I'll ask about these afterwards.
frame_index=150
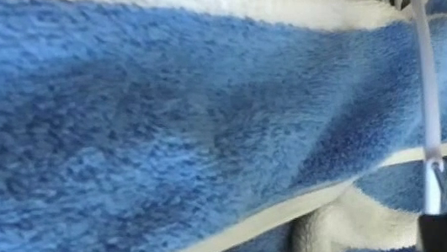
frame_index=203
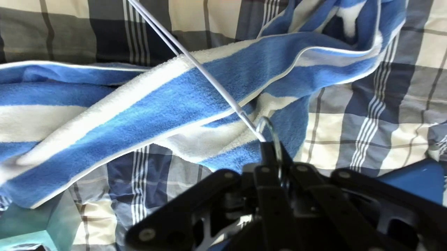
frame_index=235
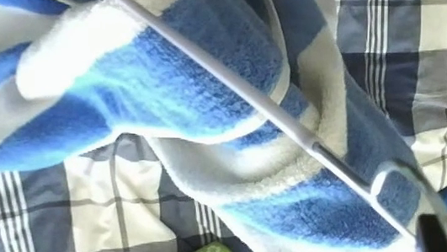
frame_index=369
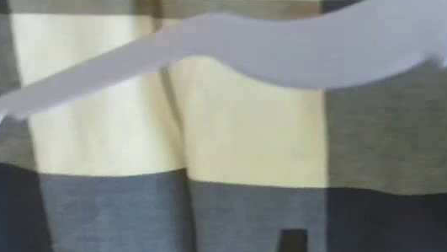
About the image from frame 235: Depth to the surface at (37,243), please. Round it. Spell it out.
ninety-three centimetres
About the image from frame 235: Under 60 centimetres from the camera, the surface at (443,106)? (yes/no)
no
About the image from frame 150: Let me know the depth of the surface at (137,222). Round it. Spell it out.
fifteen centimetres
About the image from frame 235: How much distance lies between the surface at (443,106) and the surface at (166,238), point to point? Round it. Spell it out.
fifty-five centimetres
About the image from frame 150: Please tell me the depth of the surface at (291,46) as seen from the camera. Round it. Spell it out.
twenty-one centimetres
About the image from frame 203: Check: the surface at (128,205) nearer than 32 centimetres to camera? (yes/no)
no
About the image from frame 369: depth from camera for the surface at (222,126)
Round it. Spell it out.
twenty-eight centimetres
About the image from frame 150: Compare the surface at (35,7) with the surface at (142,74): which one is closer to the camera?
the surface at (35,7)
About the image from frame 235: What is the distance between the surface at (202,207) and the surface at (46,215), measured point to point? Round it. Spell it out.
twenty-three centimetres
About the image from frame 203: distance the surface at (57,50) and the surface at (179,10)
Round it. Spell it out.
twenty-four centimetres
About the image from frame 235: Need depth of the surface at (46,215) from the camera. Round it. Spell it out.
ninety-two centimetres
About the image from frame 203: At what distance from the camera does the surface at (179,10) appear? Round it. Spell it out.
forty-nine centimetres
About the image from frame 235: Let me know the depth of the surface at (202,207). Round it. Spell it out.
one hundred centimetres
